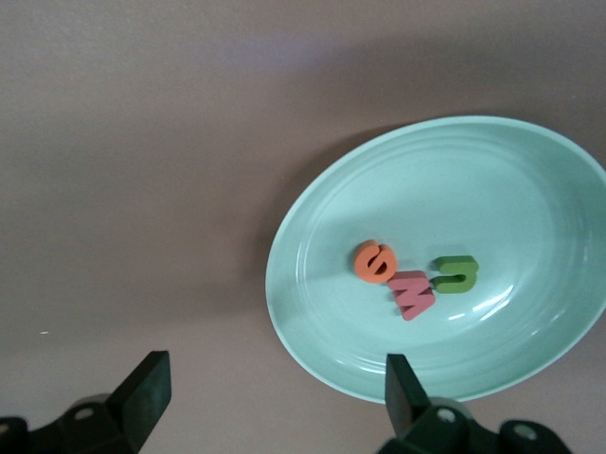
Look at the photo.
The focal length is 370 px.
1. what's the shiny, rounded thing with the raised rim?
a shallow plate or dish
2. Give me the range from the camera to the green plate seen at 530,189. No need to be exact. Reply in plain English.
Relative to the camera, the green plate seen at 530,189 sits at a depth of 20 centimetres.
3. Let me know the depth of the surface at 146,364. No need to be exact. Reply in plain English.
The surface at 146,364 sits 13 centimetres from the camera.
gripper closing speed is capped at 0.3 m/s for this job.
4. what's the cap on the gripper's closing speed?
the closing speed is capped at 0.3 m/s.
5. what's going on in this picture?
a robot gripper is over a plain greyish-brown surface with a shallow turquoise dish holding three small colourful character-shaped pieces.
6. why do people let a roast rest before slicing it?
resting helps the meat hold onto its juices when it's cut.
